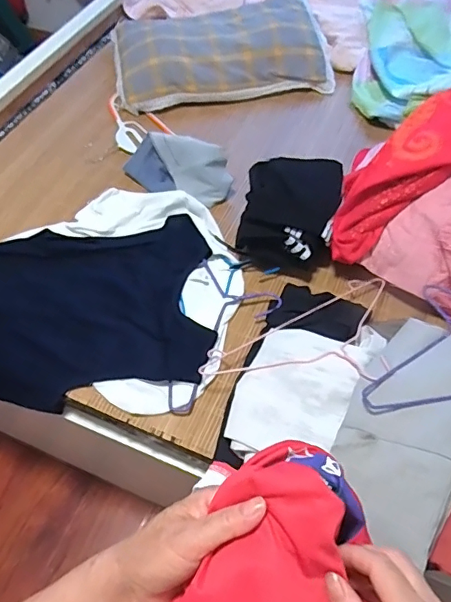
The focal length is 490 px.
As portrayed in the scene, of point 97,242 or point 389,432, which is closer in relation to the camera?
point 389,432

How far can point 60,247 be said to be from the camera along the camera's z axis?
92.8 centimetres

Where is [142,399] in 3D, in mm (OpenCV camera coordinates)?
(-130, 155, 755)

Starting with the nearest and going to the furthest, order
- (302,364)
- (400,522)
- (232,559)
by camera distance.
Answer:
(232,559) → (400,522) → (302,364)

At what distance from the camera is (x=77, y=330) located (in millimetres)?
872

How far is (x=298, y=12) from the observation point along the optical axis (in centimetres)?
128.8

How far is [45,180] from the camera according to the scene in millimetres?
1052

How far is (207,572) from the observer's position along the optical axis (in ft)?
1.041

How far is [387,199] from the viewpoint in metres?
0.853

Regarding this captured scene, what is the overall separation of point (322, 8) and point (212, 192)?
27.53 inches

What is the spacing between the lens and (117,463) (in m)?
1.133

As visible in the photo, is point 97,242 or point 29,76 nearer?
point 97,242

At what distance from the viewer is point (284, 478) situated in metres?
0.328

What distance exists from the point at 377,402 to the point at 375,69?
0.945 metres

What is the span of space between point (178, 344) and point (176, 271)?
0.501 feet

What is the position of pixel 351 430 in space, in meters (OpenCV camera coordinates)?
(0.164, 0.169, 0.634)

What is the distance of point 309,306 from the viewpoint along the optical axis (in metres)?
0.860

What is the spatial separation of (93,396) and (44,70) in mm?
880

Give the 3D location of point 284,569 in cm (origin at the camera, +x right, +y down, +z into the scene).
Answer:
(3.9, 17.8, 31.8)

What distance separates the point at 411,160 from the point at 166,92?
613 millimetres

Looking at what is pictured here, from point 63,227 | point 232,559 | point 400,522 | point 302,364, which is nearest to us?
point 232,559

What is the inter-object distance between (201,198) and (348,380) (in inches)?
19.89
